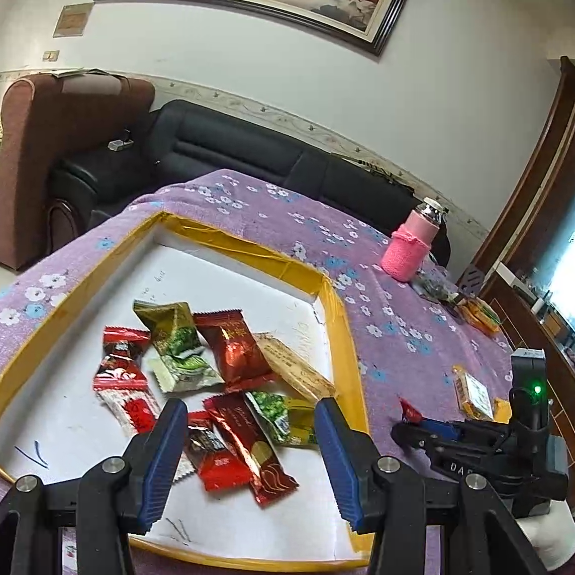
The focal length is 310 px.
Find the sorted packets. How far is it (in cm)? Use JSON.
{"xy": [232, 350], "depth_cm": 23.1}
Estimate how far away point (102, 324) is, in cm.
23.0
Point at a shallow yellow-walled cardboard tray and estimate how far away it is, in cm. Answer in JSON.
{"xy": [349, 348], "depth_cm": 27.3}
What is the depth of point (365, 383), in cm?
31.3
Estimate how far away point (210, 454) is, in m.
0.17
